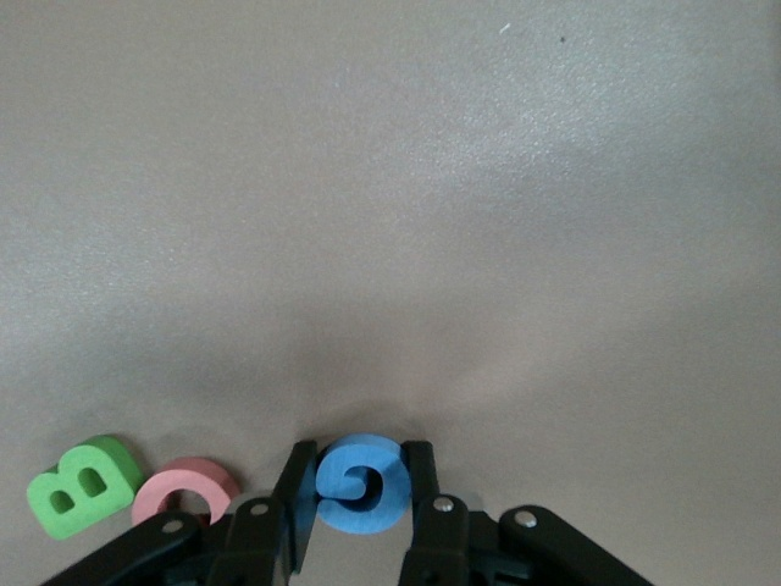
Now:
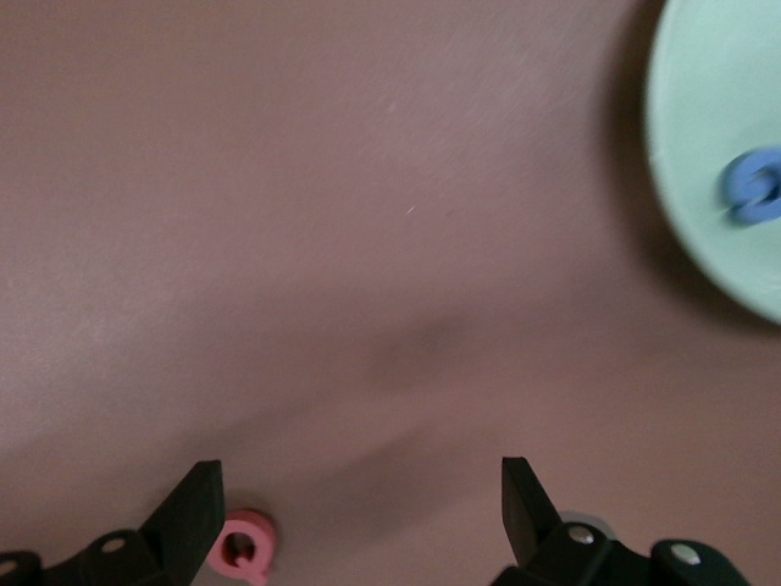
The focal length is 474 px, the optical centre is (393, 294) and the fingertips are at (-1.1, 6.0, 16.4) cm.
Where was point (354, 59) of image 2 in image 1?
out of view
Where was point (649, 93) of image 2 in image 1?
out of view
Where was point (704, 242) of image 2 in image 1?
out of view
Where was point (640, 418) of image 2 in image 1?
out of view
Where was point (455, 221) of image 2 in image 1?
[574, 48]
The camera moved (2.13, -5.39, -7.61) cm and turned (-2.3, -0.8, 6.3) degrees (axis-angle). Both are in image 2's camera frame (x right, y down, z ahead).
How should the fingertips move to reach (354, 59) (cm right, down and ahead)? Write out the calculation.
Match in image 1: out of view, so can't triangulate
Depth by eye ≈ 20.3 cm
Right of the camera = (x - centre x) × depth / focal length = (354 - 393) × 20.3 / 474 = -1.7 cm
Down from the camera = (y - centre y) × depth / focal length = (59 - 294) × 20.3 / 474 = -10.1 cm
From the fingertips = (right, down, depth) - fingertips = (-1.7, -10.1, 20.3) - (-1.1, 6.0, 16.4) = (-0.6, -16.1, 3.9) cm
Between the fingers? no
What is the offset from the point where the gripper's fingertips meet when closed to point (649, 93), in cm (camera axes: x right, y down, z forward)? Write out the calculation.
Match in image 1: out of view, so can't triangulate
Depth by eye ≈ 18.2 cm
Right of the camera ≈ 10.0 cm
Down from the camera ≈ -7.8 cm
From the fingertips = (right, down, depth) - fingertips = (10.0, -7.8, 18.2) - (-1.1, 6.0, 16.4) = (11.1, -13.8, 1.8) cm
Between the fingers? no
